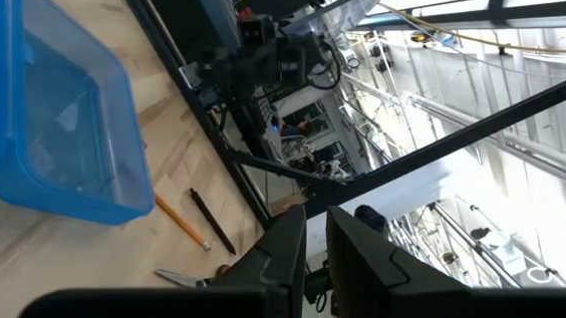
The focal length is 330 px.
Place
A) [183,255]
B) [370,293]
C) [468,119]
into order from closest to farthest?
[370,293] < [183,255] < [468,119]

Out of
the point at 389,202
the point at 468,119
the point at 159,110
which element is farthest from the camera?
the point at 468,119

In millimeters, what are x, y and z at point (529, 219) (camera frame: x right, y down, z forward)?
(2224, 544, 2874)

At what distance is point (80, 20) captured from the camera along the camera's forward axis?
13.55 inches

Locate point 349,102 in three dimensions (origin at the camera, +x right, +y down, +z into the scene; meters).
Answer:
(0.711, -0.599, 3.467)

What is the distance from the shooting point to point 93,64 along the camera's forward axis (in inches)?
12.64

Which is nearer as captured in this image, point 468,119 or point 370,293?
point 370,293

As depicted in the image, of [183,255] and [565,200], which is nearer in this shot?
[183,255]

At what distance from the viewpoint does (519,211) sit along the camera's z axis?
298.0cm

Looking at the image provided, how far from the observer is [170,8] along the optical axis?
0.711 meters

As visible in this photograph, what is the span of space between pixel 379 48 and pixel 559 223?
7.770 ft

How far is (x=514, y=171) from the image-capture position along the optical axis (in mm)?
2891

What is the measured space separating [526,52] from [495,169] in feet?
4.650

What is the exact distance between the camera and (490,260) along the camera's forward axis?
292.7 centimetres

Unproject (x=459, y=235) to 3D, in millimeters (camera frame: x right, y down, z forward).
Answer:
(1762, 764, 3206)

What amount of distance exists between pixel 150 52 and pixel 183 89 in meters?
0.086

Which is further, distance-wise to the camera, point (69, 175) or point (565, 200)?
point (565, 200)

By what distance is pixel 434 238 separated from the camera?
3.326 metres

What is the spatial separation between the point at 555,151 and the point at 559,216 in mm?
582

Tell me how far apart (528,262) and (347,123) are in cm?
206.3

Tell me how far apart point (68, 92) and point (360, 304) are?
29.9 cm

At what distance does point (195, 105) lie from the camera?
1.855 feet

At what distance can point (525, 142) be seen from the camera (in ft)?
8.437
